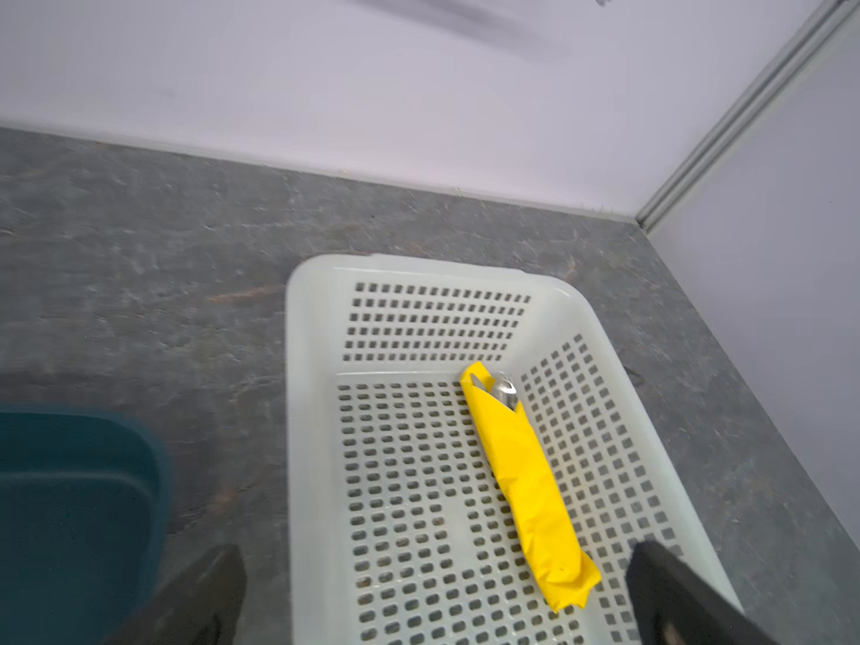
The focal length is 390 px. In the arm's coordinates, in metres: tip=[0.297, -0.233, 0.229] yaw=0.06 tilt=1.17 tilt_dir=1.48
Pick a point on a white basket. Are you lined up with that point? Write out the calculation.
White basket: pixel (293, 425)
Where the gripper would land, going straight down: (310, 641)
Error right in the picture ≈ -0.037 m
Error up in the picture ≈ 0.083 m
Picture right, in the arm's axes = (cos(yaw), sin(yaw)) = (cos(0.06), sin(0.06)) = (0.998, 0.060)
Picture up, in the arm's axes = (-sin(yaw), cos(yaw)) = (-0.060, 0.998)
Move = error right × picture right + error up × picture up = -0.037 × (0.998, 0.060) + 0.083 × (-0.060, 0.998) = (-0.042, 0.081) m
New position = tip + move = (0.297, -0.233) + (-0.042, 0.081) = (0.255, -0.152) m
Distance to move = √((-0.042)² + 0.081²) = 0.091 m
Lined up (within 0.02 m)? 0.091 ≥ 0.02, so no
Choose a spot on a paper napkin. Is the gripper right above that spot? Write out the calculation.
Paper napkin: pixel (525, 485)
Where the gripper would land, going straight down: (310, 641)
Error right in the picture ≈ 0.157 m
Error up in the picture ≈ 0.102 m
Picture right, in the arm's axes = (cos(yaw), sin(yaw)) = (cos(0.06), sin(0.06)) = (0.998, 0.060)
Picture up, in the arm's axes = (-sin(yaw), cos(yaw)) = (-0.060, 0.998)
Move = error right × picture right + error up × picture up = 0.157 × (0.998, 0.060) + 0.102 × (-0.060, 0.998) = (0.151, 0.111) m
New position = tip + move = (0.297, -0.233) + (0.151, 0.111) = (0.448, -0.122) m
Distance to move = √(0.151² + 0.111²) = 0.187 m
Lined up (within 0.02 m)? 0.187 ≥ 0.02, so no
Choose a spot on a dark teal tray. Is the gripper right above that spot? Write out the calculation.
Dark teal tray: pixel (1, 514)
Where the gripper would land, going straight down: (310, 641)
Error right in the picture ≈ -0.188 m
Error up in the picture ≈ 0.055 m
Picture right, in the arm's axes = (cos(yaw), sin(yaw)) = (cos(0.06), sin(0.06)) = (0.998, 0.060)
Picture up, in the arm's axes = (-sin(yaw), cos(yaw)) = (-0.060, 0.998)
Move = error right × picture right + error up × picture up = -0.188 × (0.998, 0.060) + 0.055 × (-0.060, 0.998) = (-0.191, 0.044) m
New position = tip + move = (0.297, -0.233) + (-0.191, 0.044) = (0.106, -0.189) m
Distance to move = √((-0.191)² + 0.044²) = 0.196 m
Lined up (within 0.02 m)? 0.196 ≥ 0.02, so no
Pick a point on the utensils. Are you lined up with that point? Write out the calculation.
Utensils: pixel (503, 388)
Where the gripper would land, going straight down: (310, 641)
Error right in the picture ≈ 0.153 m
Error up in the picture ≈ 0.194 m
Picture right, in the arm's axes = (cos(yaw), sin(yaw)) = (cos(0.06), sin(0.06)) = (0.998, 0.060)
Picture up, in the arm's axes = (-sin(yaw), cos(yaw)) = (-0.060, 0.998)
Move = error right × picture right + error up × picture up = 0.153 × (0.998, 0.060) + 0.194 × (-0.060, 0.998) = (0.141, 0.203) m
New position = tip + move = (0.297, -0.233) + (0.141, 0.203) = (0.438, -0.030) m
Distance to move = √(0.141² + 0.203²) = 0.247 m
Lined up (within 0.02 m)? 0.247 ≥ 0.02, so no
